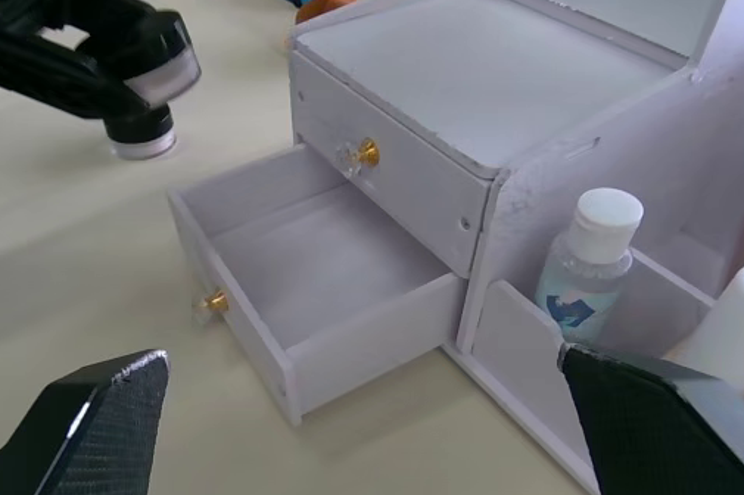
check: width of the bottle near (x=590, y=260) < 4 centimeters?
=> yes
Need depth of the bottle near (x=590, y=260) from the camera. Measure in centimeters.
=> ~21.8 centimeters
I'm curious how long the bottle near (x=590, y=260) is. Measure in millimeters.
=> ~57 millimeters
